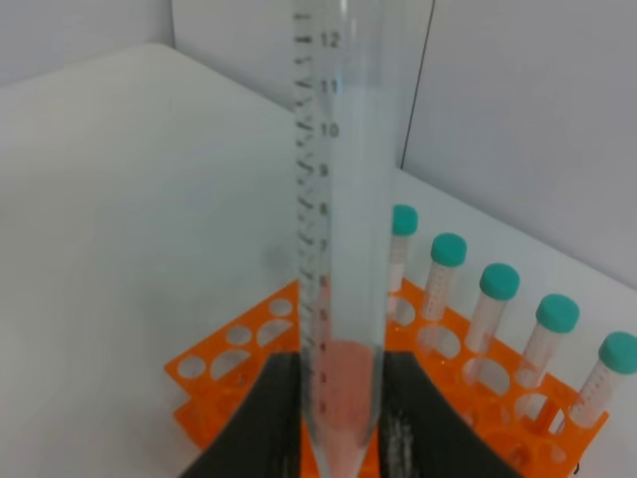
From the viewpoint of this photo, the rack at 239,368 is 41 cm away.
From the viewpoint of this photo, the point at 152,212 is 56 cm away.
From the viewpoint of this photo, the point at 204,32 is 78 cm away.
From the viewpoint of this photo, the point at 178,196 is 58 cm away.
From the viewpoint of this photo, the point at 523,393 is 37 cm away.
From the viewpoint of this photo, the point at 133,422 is 40 cm away.
